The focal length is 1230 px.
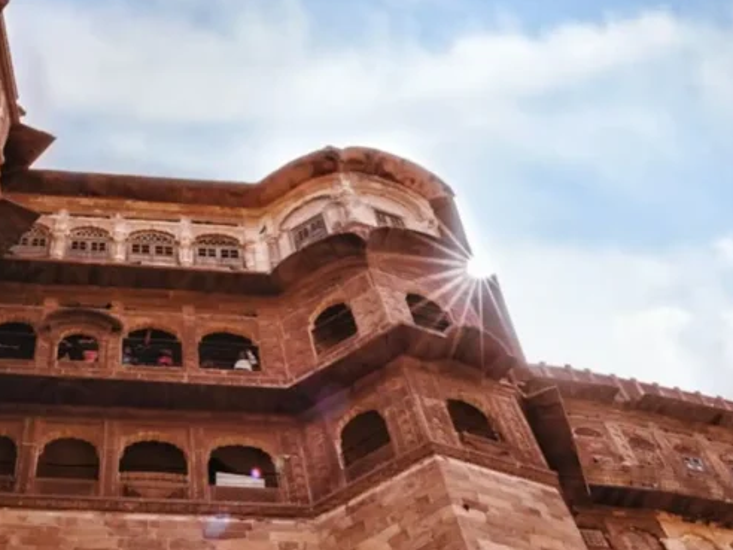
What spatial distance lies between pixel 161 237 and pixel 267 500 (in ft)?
24.9

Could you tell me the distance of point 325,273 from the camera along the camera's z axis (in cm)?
2139

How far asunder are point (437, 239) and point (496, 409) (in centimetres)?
443

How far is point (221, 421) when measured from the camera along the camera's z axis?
18.8 metres

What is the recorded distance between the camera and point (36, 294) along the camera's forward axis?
21.0 meters

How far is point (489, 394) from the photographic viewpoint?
19.1 metres

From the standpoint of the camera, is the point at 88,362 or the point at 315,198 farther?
the point at 315,198

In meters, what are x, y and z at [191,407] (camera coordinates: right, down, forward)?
(-2.67, 2.02, 18.88)

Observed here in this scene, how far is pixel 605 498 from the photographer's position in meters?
19.6

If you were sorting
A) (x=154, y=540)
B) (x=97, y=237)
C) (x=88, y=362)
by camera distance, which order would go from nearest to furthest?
(x=154, y=540)
(x=88, y=362)
(x=97, y=237)

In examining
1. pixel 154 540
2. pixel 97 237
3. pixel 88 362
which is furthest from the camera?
pixel 97 237

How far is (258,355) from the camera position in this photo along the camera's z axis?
2049 cm

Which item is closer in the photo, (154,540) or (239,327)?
(154,540)

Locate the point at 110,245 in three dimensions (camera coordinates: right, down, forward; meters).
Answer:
(-4.73, -0.55, 23.00)

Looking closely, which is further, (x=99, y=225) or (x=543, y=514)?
(x=99, y=225)

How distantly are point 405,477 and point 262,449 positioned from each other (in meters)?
2.74

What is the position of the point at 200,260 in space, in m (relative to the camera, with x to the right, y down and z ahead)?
(-3.07, -0.27, 22.94)

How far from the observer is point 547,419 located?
19.7m

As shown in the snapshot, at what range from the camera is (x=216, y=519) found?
54.9 ft

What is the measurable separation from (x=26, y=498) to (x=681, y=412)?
12396mm

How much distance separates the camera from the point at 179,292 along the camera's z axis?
2165 cm

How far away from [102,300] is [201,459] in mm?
4493

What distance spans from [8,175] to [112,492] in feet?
30.6
